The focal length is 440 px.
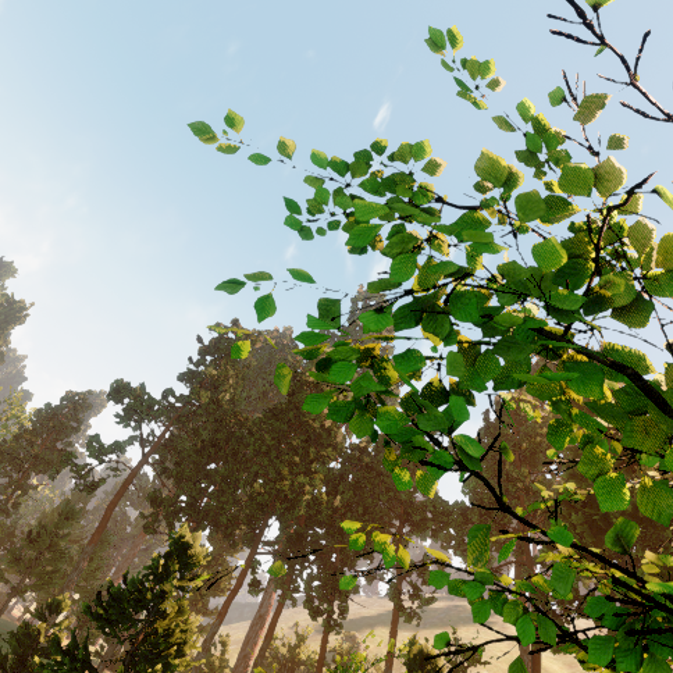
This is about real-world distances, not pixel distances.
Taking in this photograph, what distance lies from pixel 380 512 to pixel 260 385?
104 feet

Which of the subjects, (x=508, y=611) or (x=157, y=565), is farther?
(x=157, y=565)

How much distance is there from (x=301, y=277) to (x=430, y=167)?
5.98 feet

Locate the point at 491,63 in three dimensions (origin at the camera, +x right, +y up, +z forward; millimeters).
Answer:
(1348, 2367, 3902)

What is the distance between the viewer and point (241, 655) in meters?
43.3

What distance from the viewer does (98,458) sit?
1650 inches

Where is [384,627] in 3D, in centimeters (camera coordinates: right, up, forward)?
(791, -4798, 7229)

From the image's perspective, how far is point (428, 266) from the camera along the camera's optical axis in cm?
279

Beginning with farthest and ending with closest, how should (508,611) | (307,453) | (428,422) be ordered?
1. (307,453)
2. (508,611)
3. (428,422)

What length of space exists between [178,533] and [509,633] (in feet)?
250

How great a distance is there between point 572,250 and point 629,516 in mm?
33230

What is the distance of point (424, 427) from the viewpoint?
343 cm

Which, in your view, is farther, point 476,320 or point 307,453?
point 307,453

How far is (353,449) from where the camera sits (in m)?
41.3

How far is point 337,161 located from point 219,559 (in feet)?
207

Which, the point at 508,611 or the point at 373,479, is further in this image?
the point at 373,479

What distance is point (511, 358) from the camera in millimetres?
3477

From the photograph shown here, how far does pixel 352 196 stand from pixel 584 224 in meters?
1.80

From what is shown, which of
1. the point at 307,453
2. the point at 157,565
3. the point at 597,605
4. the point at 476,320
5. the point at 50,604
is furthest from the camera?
the point at 307,453

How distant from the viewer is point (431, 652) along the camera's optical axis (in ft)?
58.9

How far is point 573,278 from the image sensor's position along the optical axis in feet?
11.1

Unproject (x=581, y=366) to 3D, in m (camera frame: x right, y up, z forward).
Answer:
(1.84, -0.23, 3.33)

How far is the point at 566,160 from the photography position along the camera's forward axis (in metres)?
4.00
